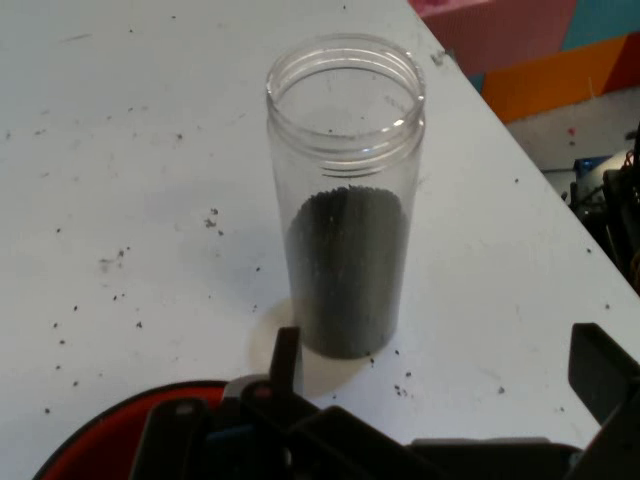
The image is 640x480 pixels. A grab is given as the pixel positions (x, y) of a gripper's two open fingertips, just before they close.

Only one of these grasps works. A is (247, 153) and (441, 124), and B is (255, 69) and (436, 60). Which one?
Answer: A

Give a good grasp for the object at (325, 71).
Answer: [[247, 139], [447, 135]]

